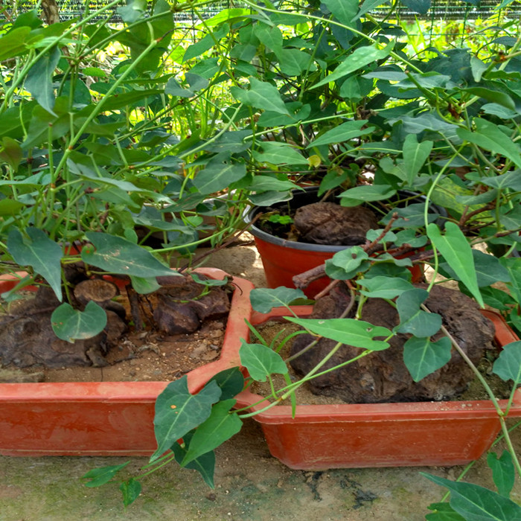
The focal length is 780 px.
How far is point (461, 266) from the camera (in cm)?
73.5
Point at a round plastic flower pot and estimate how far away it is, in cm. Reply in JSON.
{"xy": [300, 252], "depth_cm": 104.3}
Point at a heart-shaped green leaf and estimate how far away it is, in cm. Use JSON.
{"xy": [347, 331], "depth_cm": 76.5}
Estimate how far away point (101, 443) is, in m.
0.882
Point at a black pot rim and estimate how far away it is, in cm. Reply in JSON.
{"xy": [307, 245], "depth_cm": 103.2}
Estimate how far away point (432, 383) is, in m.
0.844
